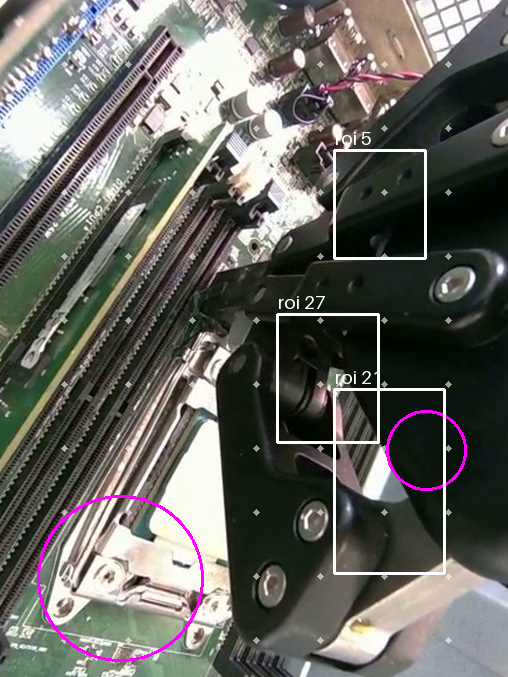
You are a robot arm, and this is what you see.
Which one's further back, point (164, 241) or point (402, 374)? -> point (164, 241)
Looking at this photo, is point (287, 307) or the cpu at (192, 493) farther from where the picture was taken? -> cpu at (192, 493)
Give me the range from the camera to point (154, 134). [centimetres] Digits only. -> 13.6
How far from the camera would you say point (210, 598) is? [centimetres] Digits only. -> 16.0
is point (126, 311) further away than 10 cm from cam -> yes
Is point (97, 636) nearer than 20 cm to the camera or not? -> yes
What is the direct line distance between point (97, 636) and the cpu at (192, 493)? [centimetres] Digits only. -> 5.1
